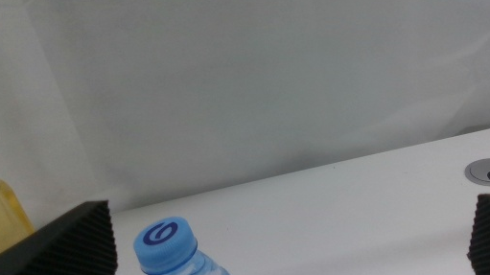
1. How far does the hand need to go straight ahead to be even with the blue bottle at pixel (x=175, y=265) (cm)? Round it. Number only.
8
2. What's the z-distance of the blue cap at pixel (x=165, y=242) from the camera (cm)? Round it. Number only.
23
3. gripper to the blue cap at pixel (x=165, y=242): go left or go right?
left
4. Is the blue bottle at pixel (x=175, y=265) left or right of the robot hand?
left
